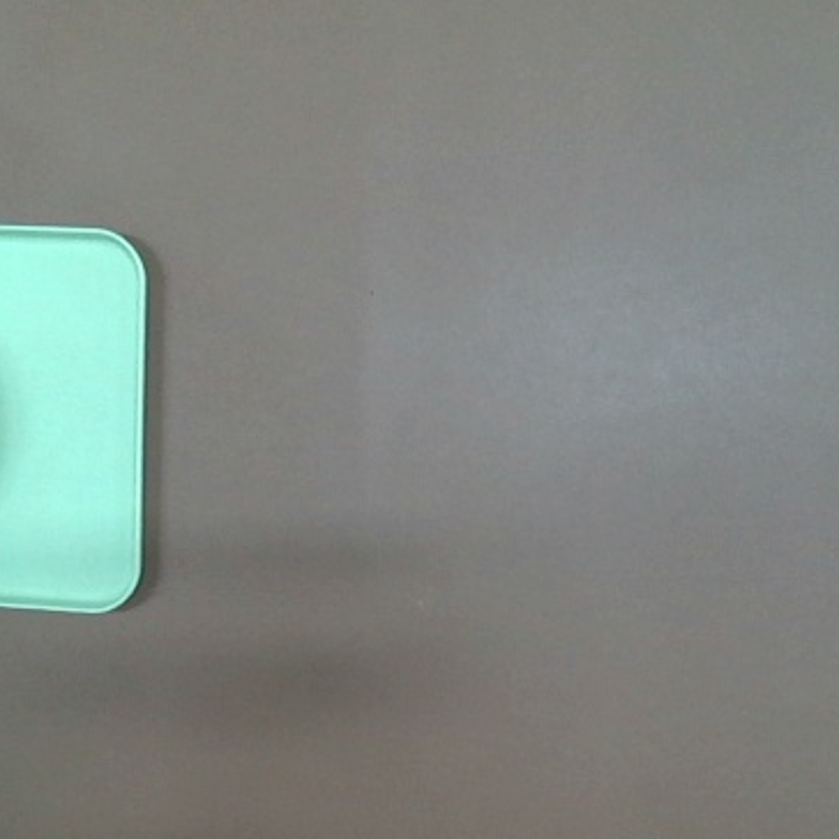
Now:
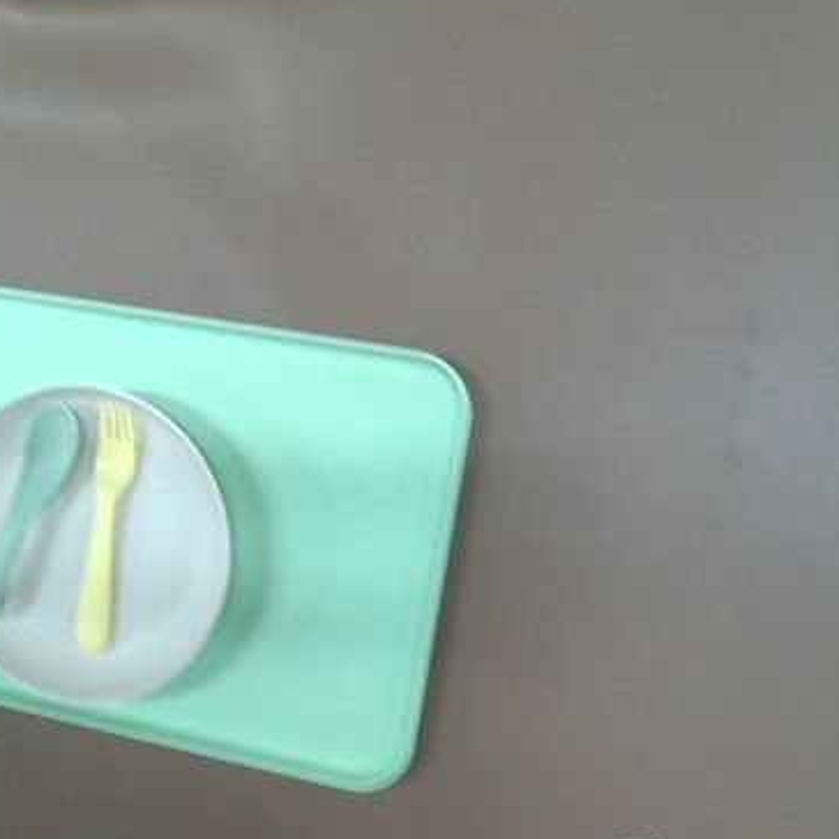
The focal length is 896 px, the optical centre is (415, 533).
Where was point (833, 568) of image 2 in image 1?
[457, 366]
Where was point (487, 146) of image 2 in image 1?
[130, 48]
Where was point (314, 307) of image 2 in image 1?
[6, 202]
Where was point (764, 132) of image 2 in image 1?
[350, 14]
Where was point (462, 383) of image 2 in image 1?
[135, 251]
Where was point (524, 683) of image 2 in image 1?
[227, 501]
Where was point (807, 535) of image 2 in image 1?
[433, 342]
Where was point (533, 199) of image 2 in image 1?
[175, 89]
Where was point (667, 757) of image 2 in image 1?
[352, 545]
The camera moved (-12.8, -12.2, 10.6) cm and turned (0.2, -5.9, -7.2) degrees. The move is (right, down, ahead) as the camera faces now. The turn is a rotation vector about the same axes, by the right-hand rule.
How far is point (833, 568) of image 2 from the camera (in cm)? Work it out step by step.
Same point in image 1: (457, 366)
Lens distortion: small
Corrected for the turn = (457, 366) rotated by (-0.2, 5.9, 7.2) degrees = (571, 380)
Parallax in x = 571 - 833 = -262 px
Pixels from centre = 571 - 415 = 156 px
Depth = (focal length * move right - pixels from centre * move ahead) / parallax = (896 * (-12.8) - 156 * 10.6) / (-262) = (-11468.8 - 1653.6) / (-262) = -13122.4 / (-262) = 50.1 cm
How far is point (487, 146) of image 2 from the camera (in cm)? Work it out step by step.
Same point in image 1: (130, 48)
Lens distortion: small
Corrected for the turn = (130, 48) rotated by (-0.2, 5.9, 7.2) degrees = (289, 38)
Parallax in x = 289 - 487 = -198 px
Pixels from centre = 289 - 415 = -126 px
Depth = (focal length * move right - pixels from centre * move ahead) / parallax = (896 * (-12.8) - (-126) * 10.6) / (-198) = (-11468.8 - (-1335.6)) / (-198) = -10133.2 / (-198) = 51.2 cm
